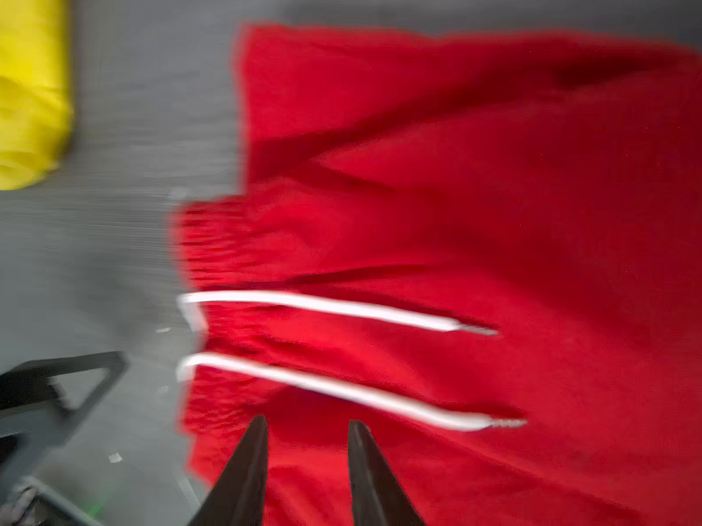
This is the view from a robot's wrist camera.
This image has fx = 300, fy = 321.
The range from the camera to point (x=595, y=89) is 0.148m.
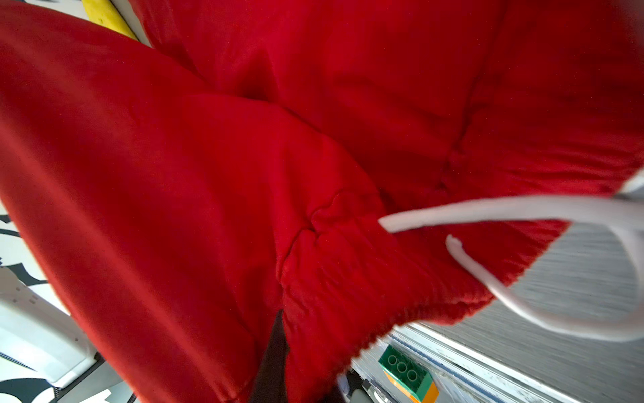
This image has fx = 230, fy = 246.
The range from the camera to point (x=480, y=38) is 0.066m.
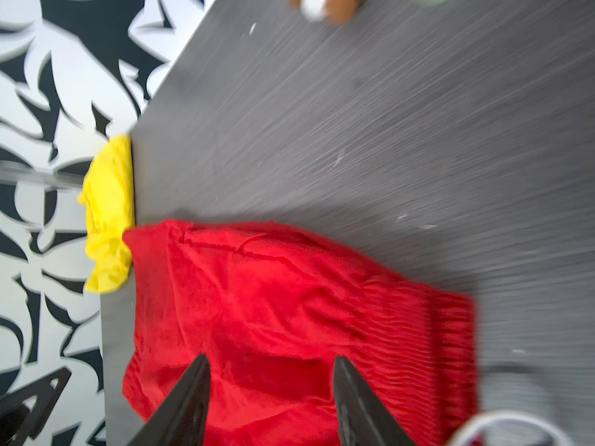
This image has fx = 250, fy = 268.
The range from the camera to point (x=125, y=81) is 0.482m.
